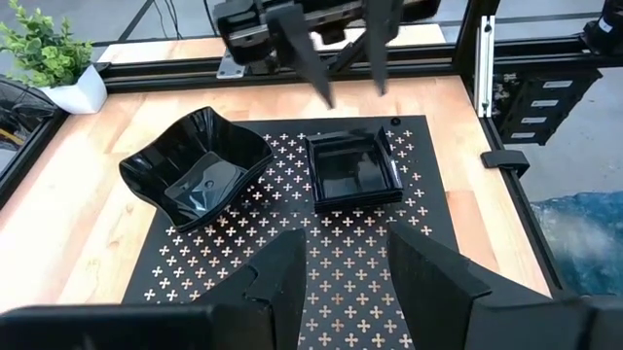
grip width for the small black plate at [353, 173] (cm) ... 6.3
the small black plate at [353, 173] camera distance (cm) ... 23.3
